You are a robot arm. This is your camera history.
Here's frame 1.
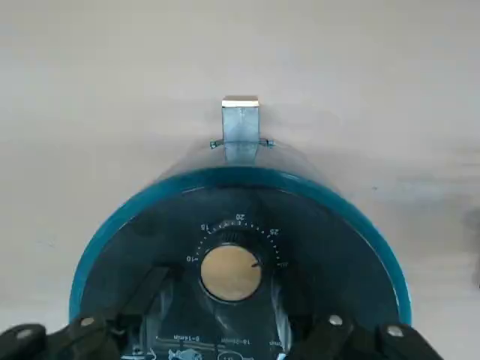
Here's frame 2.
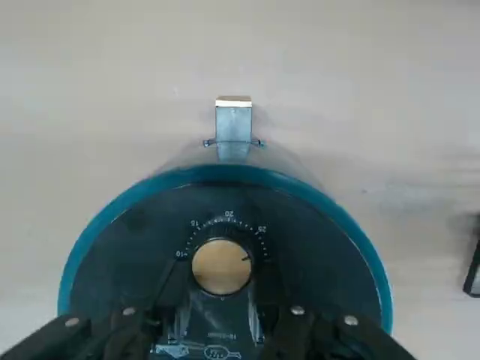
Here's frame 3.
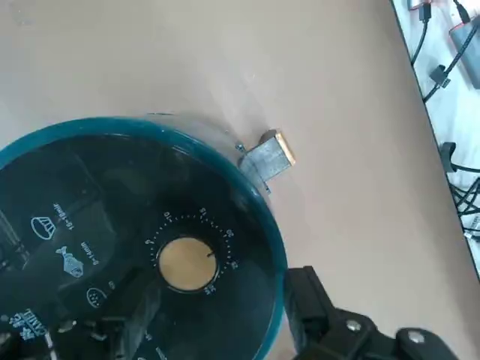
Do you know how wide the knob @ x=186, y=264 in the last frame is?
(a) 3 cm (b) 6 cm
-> (a) 3 cm
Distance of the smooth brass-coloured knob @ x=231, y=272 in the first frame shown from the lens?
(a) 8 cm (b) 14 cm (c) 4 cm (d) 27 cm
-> (b) 14 cm
